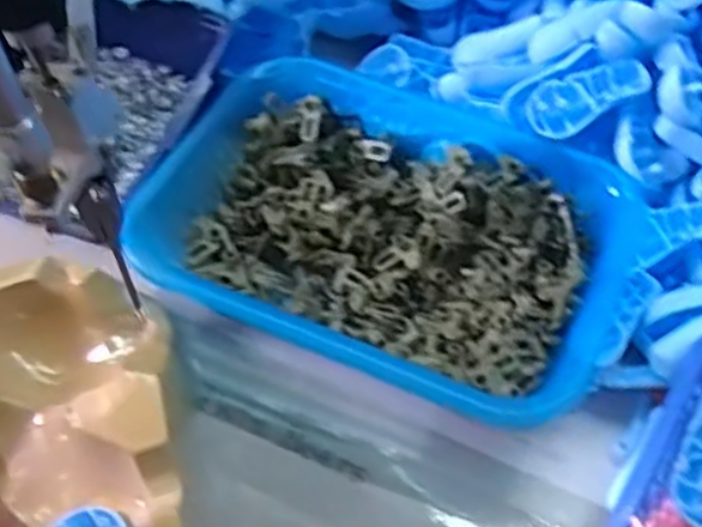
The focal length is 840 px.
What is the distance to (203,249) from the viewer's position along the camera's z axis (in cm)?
48.7

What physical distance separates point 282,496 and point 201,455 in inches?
1.85

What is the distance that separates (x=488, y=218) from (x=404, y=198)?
6.0cm

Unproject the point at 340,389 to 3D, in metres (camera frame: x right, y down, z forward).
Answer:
(-0.004, 0.069, 0.455)

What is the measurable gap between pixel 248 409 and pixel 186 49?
242 mm

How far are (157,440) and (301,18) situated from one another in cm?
34.4

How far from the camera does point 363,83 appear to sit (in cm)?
56.2

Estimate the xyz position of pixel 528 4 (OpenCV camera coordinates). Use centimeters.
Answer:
(12.1, -17.3, 56.4)

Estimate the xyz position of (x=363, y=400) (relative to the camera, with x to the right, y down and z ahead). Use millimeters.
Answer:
(8, 75, 452)

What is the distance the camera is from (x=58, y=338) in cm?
44.9

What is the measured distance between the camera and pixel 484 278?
46.4 centimetres

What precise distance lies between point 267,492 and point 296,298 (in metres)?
0.112

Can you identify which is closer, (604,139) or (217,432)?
(217,432)

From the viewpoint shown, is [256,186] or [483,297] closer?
[483,297]

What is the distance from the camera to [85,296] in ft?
1.507

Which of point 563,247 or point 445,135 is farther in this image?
point 445,135

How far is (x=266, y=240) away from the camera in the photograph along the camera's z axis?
1.636ft

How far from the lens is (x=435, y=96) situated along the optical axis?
1.823 feet

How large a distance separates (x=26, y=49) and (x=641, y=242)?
34.0cm

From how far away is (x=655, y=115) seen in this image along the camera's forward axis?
0.490 meters

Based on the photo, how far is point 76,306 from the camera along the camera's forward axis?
1.503ft
